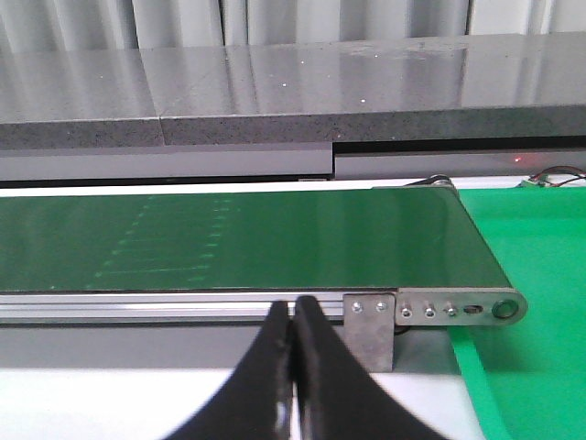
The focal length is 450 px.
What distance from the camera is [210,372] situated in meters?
0.335

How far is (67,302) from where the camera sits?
0.314 metres

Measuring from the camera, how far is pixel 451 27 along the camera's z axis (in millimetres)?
1065

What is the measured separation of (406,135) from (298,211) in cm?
23.9

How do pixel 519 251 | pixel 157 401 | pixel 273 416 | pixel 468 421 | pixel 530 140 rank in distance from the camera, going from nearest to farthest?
pixel 273 416, pixel 468 421, pixel 157 401, pixel 519 251, pixel 530 140

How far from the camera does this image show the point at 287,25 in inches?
40.84

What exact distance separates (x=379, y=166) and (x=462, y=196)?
0.467 ft

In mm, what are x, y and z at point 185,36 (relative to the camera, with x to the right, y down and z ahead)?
(-254, -419, 1100)

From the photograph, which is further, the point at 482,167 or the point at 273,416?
the point at 482,167

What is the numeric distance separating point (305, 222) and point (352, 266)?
0.240 ft

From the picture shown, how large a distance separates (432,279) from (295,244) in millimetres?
105

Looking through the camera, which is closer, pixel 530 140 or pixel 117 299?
pixel 117 299

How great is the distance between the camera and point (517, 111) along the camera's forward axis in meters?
0.545

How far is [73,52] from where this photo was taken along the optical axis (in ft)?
3.558

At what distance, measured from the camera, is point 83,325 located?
13.47 inches

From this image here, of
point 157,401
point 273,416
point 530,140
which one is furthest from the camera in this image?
point 530,140

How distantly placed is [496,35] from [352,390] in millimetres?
1137

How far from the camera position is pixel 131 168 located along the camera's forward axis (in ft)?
2.031

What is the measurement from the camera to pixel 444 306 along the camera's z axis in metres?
0.293

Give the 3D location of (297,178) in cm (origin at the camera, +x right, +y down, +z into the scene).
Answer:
(1.0, -4.3, 62.3)

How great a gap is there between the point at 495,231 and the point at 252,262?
0.930ft

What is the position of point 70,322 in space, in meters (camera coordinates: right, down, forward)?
(-0.156, 0.080, 0.324)

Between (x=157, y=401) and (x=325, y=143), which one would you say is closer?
(x=157, y=401)
